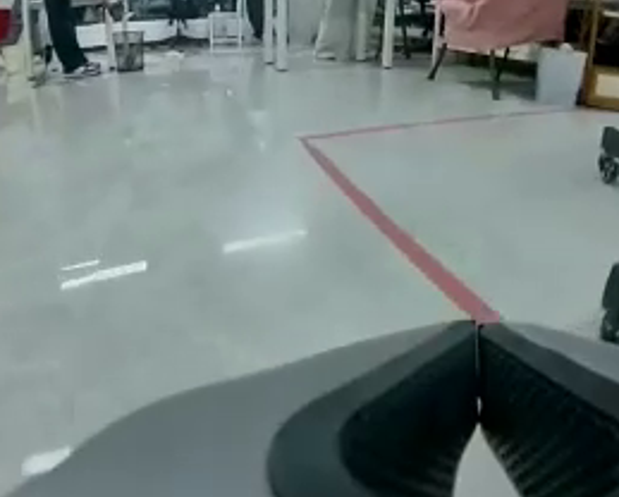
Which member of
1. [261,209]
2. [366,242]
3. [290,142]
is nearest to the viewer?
[366,242]

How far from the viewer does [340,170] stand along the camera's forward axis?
760 millimetres

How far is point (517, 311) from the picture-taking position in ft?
1.188

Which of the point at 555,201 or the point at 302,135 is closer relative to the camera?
the point at 555,201

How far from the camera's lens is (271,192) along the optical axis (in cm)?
69.8

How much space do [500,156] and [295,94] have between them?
103.1 centimetres

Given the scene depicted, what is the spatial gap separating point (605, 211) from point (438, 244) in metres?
0.333

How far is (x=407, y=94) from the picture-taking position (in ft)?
4.838

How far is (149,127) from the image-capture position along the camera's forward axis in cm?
115.5

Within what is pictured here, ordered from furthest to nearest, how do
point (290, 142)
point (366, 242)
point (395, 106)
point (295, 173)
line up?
point (395, 106)
point (290, 142)
point (295, 173)
point (366, 242)

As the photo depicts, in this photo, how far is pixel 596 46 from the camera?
1362 millimetres

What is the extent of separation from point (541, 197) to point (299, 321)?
1.584 ft

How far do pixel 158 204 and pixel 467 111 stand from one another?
1.034 metres

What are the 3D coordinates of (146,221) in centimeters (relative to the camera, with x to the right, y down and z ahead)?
(-27.0, -3.6, 64.2)

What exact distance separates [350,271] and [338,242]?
0.227ft

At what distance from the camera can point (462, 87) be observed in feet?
5.299

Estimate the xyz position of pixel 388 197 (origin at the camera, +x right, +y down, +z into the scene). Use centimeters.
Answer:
(13.5, -8.8, 63.5)

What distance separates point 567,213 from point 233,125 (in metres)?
0.966

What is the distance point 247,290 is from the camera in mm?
471

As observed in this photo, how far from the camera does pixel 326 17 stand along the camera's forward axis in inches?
105.83

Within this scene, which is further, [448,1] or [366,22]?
[366,22]

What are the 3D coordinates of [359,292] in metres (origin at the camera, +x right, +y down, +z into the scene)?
(0.056, 0.052, 0.439)

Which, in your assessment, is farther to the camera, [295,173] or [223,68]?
[223,68]
